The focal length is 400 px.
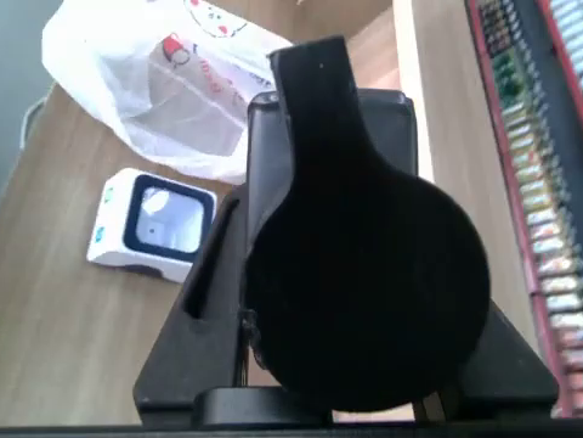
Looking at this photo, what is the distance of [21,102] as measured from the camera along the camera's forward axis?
1.028 meters

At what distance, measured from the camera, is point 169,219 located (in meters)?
0.398

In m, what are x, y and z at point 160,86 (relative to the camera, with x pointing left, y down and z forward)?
(0.171, -0.173, 0.512)

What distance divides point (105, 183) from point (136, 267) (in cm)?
9.7

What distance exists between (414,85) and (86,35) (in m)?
0.355

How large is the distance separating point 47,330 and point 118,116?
0.239 meters

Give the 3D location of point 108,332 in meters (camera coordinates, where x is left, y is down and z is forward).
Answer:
(0.176, 0.109, 0.375)

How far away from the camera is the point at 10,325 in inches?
12.65

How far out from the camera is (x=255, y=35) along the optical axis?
48.3 centimetres

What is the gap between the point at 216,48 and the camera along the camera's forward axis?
19.58 inches

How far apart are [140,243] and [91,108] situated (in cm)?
16.9

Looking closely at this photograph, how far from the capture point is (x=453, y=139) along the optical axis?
18.07 inches

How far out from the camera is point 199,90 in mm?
564

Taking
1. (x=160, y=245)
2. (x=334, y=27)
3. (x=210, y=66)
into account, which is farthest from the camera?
(x=334, y=27)

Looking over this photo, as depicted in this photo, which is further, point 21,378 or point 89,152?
point 89,152

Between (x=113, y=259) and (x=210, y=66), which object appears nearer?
(x=113, y=259)

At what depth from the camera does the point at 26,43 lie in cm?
108.7

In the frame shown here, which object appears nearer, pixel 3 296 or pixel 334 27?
pixel 3 296

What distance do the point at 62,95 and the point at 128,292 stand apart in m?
0.221

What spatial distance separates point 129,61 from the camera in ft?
1.542

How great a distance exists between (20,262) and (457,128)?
47.9 centimetres

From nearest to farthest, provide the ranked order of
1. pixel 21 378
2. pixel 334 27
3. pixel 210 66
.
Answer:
pixel 21 378, pixel 210 66, pixel 334 27

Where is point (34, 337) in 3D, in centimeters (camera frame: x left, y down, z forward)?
(22.0, 10.2, 33.1)
